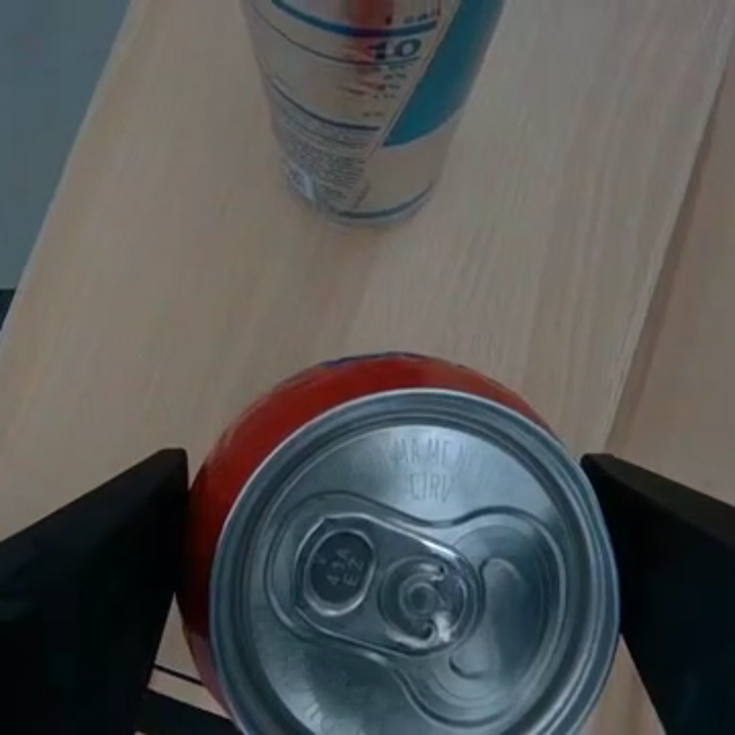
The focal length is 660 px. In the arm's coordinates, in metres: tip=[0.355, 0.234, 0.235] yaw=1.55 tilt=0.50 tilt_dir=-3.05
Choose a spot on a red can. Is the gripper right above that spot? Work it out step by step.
Red can: at (386, 562)
Spot straight below the gripper: (402, 489)
Gap right in the image ≈ -0.003 m
Gap up in the image ≈ -0.009 m
Image right, in the arm's axes = (cos(yaw), sin(yaw)) = (cos(1.55), sin(1.55)) = (0.021, 1.000)
Image up, in the arm's axes = (-sin(yaw), cos(yaw)) = (-1.000, 0.021)
Move = gap right × image right + gap up × image up = -0.003 × (0.021, 1.000) + (-0.009) × (-1.000, 0.021) = (0.009, -0.003) m
New position = tip + move = (0.355, 0.234) + (0.009, -0.003) = (0.364, 0.231) m
Length of the move = √(0.009² + (-0.003)²) = 0.009 m
Lined up (within 0.02 m)? 0.009 < 0.02, so yes
